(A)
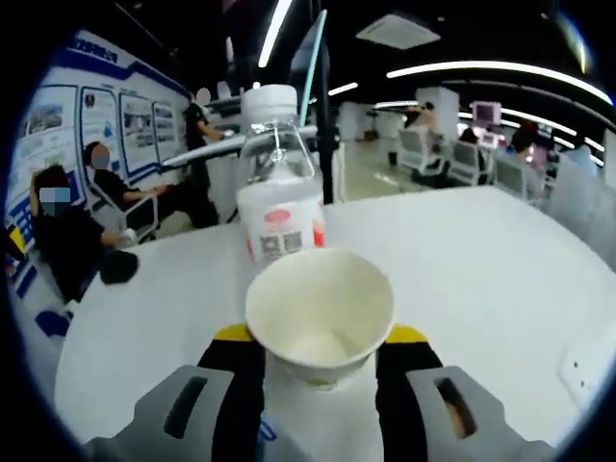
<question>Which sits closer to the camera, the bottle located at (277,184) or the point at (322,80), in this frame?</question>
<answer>the bottle located at (277,184)</answer>
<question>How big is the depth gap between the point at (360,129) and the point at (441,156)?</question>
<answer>243.4 centimeters</answer>
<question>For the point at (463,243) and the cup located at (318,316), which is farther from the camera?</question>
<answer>the point at (463,243)</answer>
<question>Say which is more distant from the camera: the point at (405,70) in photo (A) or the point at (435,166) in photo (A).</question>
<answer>the point at (405,70) in photo (A)</answer>
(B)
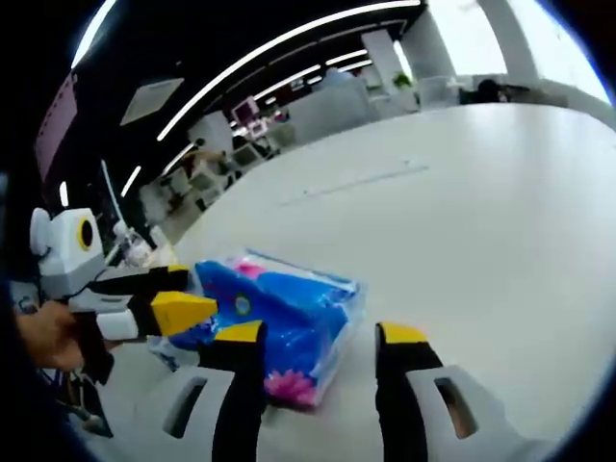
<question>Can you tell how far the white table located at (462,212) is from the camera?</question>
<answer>18.1 centimeters</answer>
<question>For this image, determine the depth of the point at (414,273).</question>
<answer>15.7 centimeters</answer>
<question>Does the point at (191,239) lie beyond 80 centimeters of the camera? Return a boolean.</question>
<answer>false</answer>
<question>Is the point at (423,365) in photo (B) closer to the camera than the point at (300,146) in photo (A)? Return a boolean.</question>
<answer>true</answer>
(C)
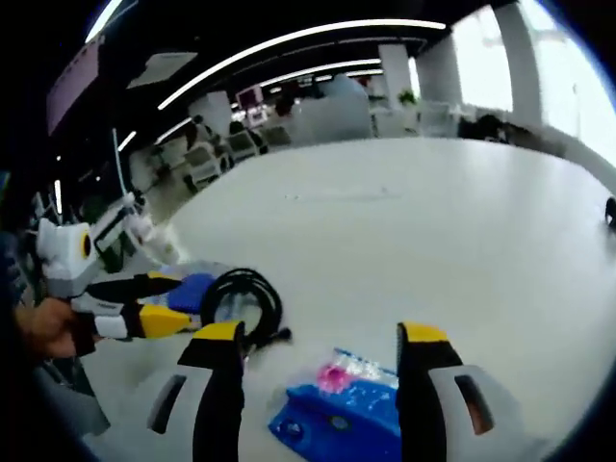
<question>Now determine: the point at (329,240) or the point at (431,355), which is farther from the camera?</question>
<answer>the point at (329,240)</answer>
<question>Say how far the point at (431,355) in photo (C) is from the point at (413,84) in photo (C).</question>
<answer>582.9 centimeters</answer>
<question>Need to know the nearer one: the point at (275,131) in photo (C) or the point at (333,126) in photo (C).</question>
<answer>the point at (333,126) in photo (C)</answer>
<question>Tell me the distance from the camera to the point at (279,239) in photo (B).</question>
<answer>29.5 centimeters</answer>
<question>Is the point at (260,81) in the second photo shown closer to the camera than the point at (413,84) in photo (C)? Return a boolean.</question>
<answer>false</answer>
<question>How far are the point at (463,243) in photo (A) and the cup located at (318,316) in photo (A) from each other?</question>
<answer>26.8 centimeters</answer>
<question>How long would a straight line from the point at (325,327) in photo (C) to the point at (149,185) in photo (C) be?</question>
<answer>563.0 centimeters</answer>
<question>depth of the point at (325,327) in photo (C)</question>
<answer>19.8 centimeters</answer>
